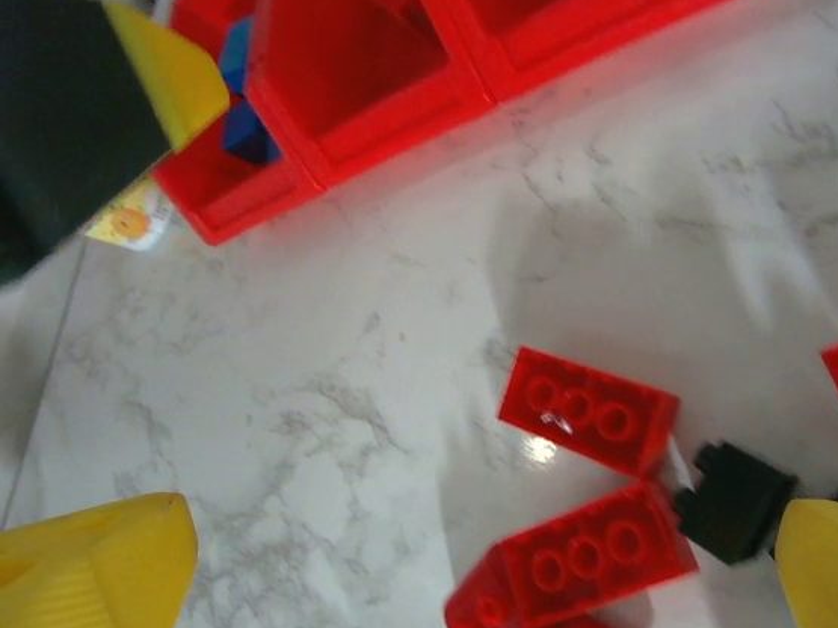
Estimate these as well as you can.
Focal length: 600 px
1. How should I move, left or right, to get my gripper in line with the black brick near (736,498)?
Going by the photo, right.
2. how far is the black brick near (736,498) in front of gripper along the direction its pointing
6.5 cm along the approach axis.
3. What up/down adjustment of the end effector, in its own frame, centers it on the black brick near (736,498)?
Go 5.4 cm down.
